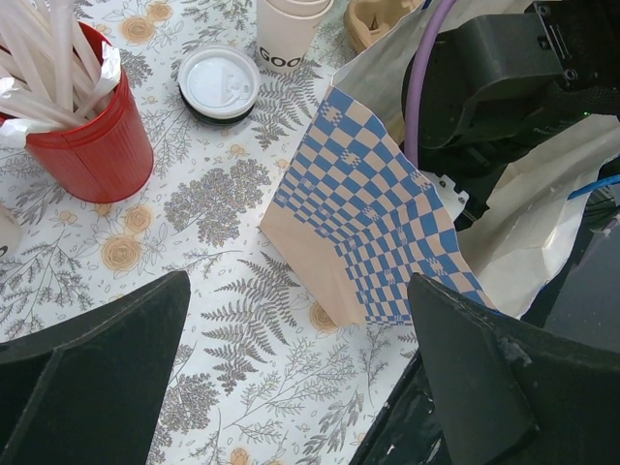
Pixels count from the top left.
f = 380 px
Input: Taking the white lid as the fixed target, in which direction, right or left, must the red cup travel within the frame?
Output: Right.
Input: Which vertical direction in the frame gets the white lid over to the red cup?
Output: Down.
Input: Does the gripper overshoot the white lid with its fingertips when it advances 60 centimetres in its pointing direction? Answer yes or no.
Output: Yes.
